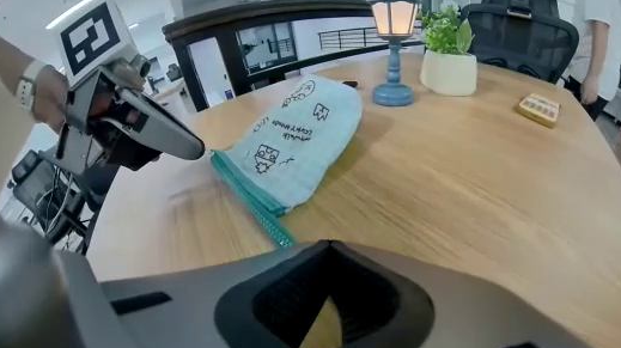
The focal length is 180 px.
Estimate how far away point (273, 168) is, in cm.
16.8
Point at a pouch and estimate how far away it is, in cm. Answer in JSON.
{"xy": [291, 133], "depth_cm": 18.1}
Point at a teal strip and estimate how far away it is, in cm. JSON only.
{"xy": [248, 197], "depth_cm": 14.3}
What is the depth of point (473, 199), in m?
0.123
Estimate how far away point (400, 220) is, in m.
0.120
